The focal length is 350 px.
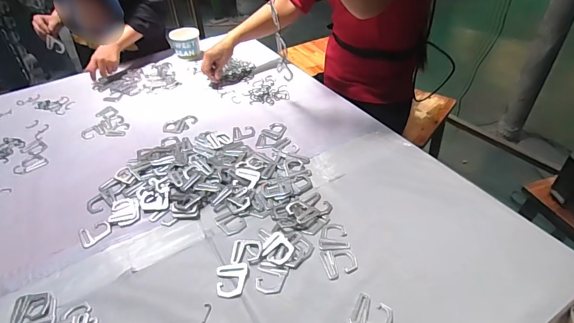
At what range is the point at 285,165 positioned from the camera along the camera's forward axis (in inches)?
27.70

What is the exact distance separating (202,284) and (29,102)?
0.82 m

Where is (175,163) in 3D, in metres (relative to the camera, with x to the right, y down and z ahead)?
(-0.229, 0.003, 0.722)

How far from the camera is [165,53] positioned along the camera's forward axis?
3.791ft

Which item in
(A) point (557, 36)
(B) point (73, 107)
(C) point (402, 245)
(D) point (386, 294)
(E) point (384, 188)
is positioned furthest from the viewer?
(A) point (557, 36)

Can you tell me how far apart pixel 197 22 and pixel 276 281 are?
1.51 m

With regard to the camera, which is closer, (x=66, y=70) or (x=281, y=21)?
(x=281, y=21)

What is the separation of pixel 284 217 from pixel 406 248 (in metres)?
0.20

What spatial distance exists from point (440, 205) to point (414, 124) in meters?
0.50

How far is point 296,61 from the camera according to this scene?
1.46m

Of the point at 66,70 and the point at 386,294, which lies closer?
the point at 386,294

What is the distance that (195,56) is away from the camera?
111.5 cm

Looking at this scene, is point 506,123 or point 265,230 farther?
point 506,123

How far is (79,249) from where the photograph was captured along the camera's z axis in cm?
58.7

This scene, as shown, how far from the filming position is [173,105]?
36.45 inches

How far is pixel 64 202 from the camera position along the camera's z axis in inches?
26.43

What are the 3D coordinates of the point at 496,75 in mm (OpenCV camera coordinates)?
(1109, -455, 1852)

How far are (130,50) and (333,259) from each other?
3.233ft

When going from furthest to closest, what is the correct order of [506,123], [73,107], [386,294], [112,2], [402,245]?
[506,123], [112,2], [73,107], [402,245], [386,294]

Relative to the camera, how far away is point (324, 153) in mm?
734

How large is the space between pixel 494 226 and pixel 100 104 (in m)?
0.96

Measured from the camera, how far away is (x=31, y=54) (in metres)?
1.83

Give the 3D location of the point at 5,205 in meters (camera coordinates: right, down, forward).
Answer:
(-0.550, 0.085, 0.686)
